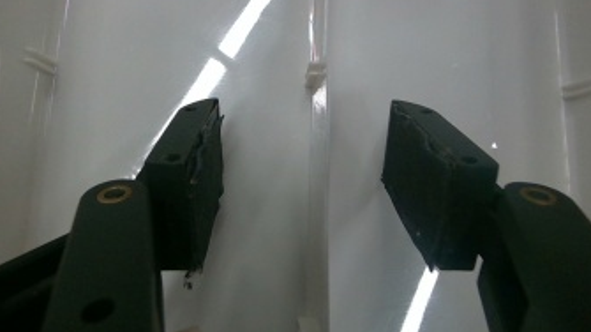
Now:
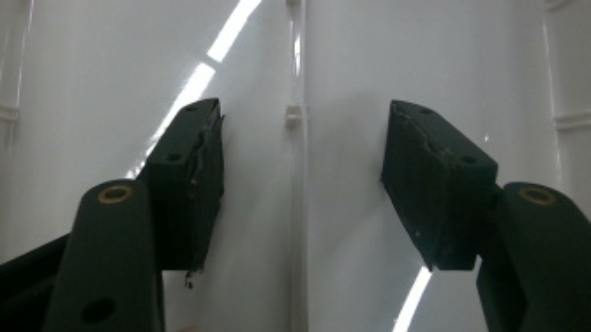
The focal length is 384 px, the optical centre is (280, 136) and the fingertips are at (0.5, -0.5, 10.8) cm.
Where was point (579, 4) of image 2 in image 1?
out of view
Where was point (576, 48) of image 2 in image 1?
[586, 22]
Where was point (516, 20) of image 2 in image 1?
out of view
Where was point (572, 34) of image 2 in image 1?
[583, 8]
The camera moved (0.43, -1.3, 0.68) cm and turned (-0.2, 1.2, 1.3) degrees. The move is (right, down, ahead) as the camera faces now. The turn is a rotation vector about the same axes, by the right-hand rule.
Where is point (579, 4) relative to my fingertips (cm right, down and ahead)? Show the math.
Match in image 1: out of view, so can't triangulate
Depth ≈ 11.5 cm
Right of the camera = (x - centre x) × depth / focal length = (579 - 280) × 11.5 / 384 = 9.0 cm
Down from the camera = (y - centre y) × depth / focal length = (4 - 136) × 11.5 / 384 = -4.0 cm
Offset = (right, down, depth) - fingertips = (9.0, -4.0, 11.5) - (0.5, -0.5, 10.8) = (8.5, -3.5, 0.7) cm
Between the fingers? no
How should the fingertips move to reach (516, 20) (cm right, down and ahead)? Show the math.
Match in image 1: out of view, so can't triangulate
Depth ≈ 12.3 cm
Right of the camera = (x - centre x) × depth / focal length = (516 - 280) × 12.3 / 384 = 7.6 cm
Down from the camera = (y - centre y) × depth / focal length = (20 - 136) × 12.3 / 384 = -3.7 cm
Offset = (right, down, depth) - fingertips = (7.6, -3.7, 12.3) - (0.5, -0.5, 10.8) = (7.1, -3.2, 1.5) cm
Between the fingers? no
